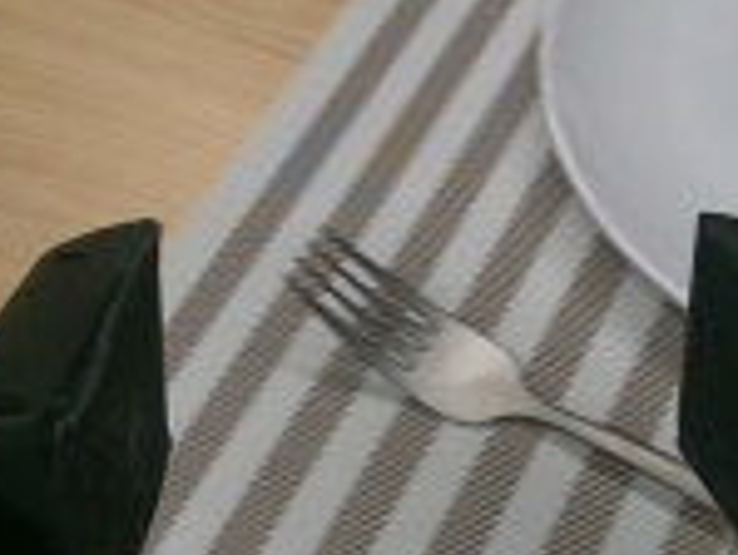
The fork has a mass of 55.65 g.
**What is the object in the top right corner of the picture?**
It is a white plate.

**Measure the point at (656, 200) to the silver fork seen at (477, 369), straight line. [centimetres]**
6.3cm

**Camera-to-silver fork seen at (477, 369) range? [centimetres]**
26.5cm

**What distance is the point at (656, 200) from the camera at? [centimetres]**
27.4cm

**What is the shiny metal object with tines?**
A fork

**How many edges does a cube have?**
A cube has 12 edges.

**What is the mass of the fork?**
The fork's mass is 55.65 g.

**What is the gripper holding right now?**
Nothing, it's empty

